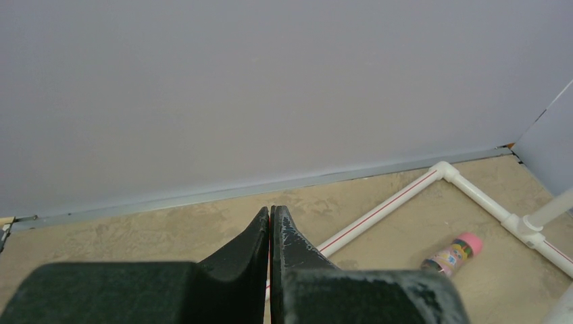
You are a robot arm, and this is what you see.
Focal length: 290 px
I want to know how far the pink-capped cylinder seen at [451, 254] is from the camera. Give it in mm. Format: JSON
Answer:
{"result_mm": 493}
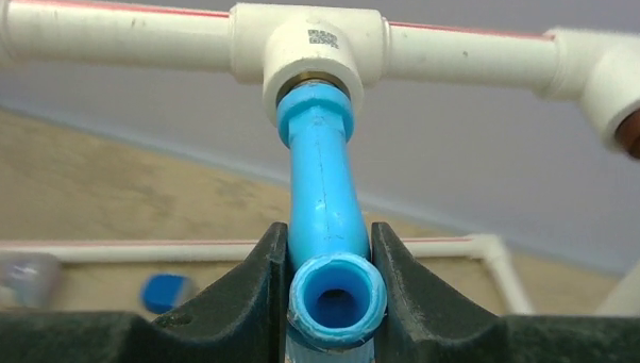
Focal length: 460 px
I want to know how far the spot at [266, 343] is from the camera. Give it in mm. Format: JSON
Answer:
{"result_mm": 82}
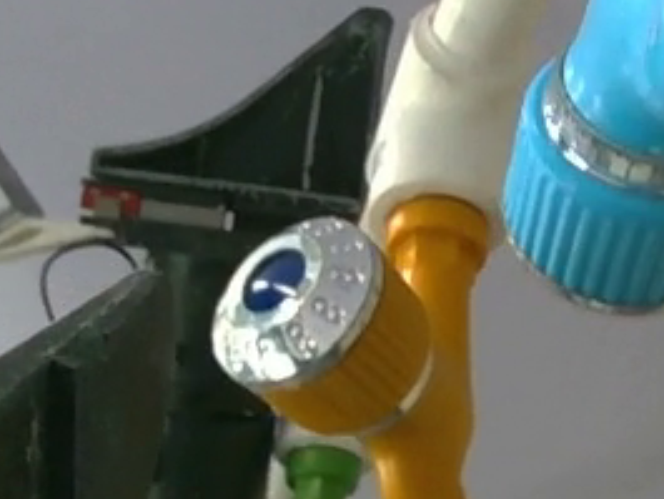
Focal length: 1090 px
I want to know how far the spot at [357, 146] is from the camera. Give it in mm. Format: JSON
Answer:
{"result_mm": 415}
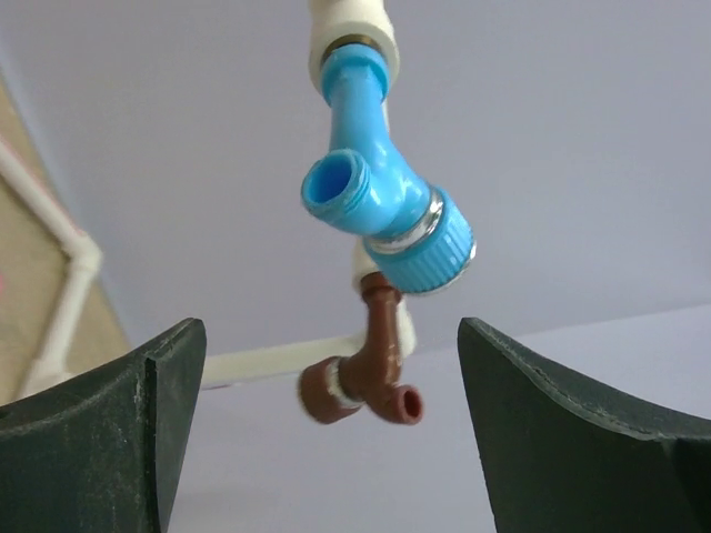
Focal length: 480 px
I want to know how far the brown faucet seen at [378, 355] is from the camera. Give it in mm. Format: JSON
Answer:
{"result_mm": 267}
